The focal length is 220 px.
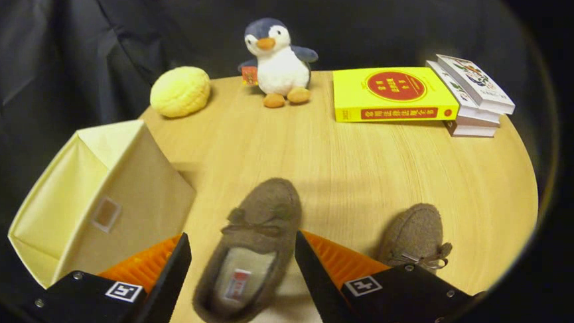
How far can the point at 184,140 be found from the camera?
17.17 inches

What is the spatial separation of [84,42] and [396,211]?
1148 millimetres

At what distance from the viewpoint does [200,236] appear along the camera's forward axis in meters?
0.279

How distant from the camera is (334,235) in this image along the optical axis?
272 mm

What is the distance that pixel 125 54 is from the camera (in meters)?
0.624

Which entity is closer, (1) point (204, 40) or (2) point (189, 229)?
(2) point (189, 229)

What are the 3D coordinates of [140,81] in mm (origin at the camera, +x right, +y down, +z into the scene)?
(-639, -414, 748)

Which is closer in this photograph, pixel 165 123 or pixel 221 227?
pixel 221 227

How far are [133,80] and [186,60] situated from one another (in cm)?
27.8

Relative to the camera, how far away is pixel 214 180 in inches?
13.88

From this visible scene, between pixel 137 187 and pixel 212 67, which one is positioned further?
pixel 212 67

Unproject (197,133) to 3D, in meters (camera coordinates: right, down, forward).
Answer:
(-0.196, -0.070, 0.448)

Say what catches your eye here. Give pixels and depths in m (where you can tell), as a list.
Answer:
- brown slipper (250,252)
- storage box (101,205): 0.145 m

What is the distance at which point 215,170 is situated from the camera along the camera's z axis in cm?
36.7

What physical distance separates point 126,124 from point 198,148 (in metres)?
0.199

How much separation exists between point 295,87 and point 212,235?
14.85 inches

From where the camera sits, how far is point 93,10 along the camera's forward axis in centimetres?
38.5

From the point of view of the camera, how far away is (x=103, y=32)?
0.491m
